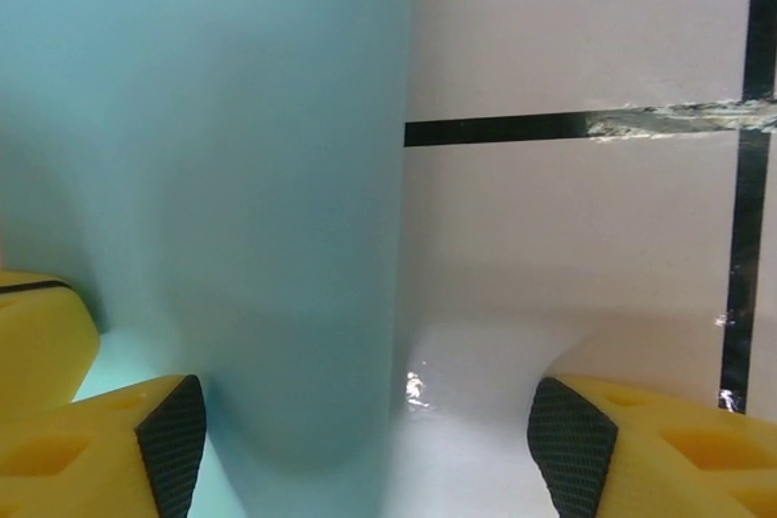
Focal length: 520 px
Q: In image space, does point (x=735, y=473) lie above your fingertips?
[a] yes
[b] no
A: b
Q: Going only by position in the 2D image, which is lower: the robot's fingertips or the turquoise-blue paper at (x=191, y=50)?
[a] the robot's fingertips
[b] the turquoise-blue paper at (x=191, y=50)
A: a
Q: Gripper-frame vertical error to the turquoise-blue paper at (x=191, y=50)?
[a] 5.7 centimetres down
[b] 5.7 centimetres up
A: b
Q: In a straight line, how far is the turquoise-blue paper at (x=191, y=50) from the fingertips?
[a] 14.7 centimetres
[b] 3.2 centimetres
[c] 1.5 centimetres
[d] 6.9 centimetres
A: d
